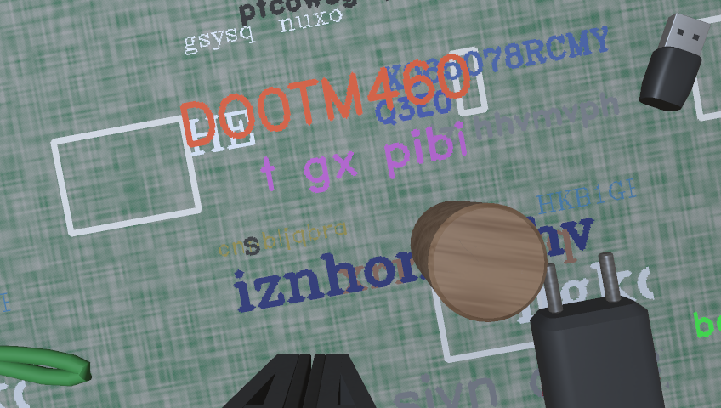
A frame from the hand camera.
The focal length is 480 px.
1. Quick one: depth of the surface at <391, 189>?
16.7cm
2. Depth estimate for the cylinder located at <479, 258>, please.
12.0cm
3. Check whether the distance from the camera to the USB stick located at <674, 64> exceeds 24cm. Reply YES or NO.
NO
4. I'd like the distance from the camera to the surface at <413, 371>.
16.8cm
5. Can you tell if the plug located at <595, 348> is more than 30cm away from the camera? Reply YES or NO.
NO
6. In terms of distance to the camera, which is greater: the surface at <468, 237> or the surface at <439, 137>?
the surface at <439, 137>
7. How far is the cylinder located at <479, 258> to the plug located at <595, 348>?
6.0cm
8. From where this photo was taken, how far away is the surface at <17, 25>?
16.6cm
